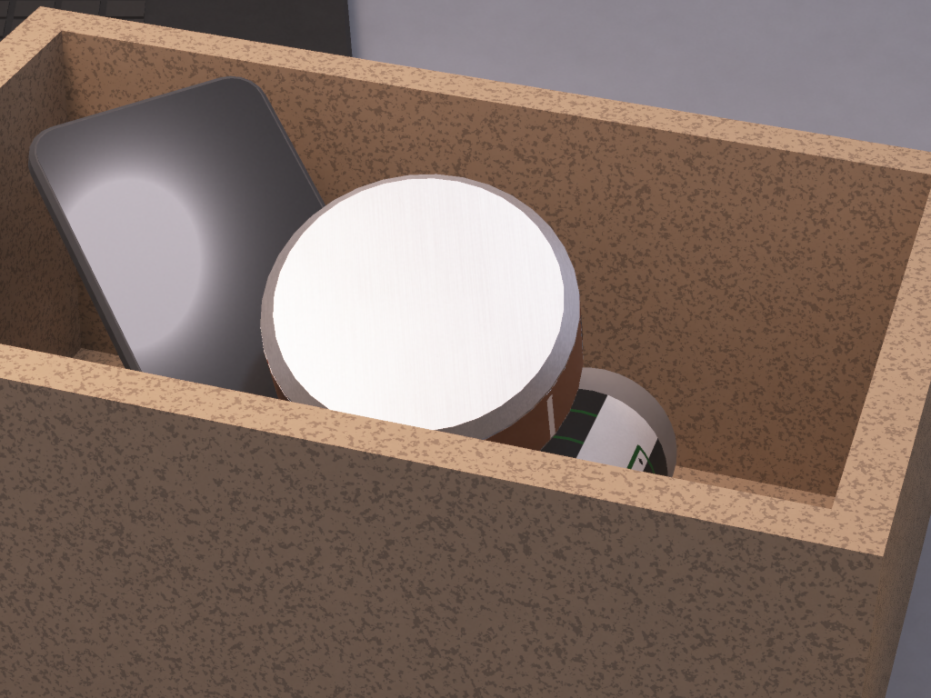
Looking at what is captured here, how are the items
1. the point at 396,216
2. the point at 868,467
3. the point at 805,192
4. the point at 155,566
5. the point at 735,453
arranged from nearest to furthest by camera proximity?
the point at 868,467
the point at 155,566
the point at 396,216
the point at 805,192
the point at 735,453

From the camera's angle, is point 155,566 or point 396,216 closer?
point 155,566

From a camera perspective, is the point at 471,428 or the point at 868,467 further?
the point at 471,428

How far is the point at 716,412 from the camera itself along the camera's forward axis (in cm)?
76.5

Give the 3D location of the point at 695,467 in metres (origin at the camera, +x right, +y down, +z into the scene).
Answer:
(0.073, 0.038, 0.778)

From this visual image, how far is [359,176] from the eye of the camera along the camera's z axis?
76.0 centimetres

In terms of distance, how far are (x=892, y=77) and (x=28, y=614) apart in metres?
0.525

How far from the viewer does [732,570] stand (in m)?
0.561

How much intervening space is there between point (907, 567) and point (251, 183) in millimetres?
216

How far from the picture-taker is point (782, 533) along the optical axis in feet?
1.815

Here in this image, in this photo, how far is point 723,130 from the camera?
721 millimetres

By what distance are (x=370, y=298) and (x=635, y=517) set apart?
119 mm

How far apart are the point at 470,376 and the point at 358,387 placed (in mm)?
29

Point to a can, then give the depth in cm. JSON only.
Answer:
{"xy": [428, 312], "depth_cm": 64.5}

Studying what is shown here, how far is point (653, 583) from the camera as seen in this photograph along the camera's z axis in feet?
1.871

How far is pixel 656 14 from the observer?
107.8cm

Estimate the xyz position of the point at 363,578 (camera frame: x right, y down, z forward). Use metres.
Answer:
(-0.025, 0.056, 0.595)

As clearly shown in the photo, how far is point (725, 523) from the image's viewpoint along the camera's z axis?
0.556 m
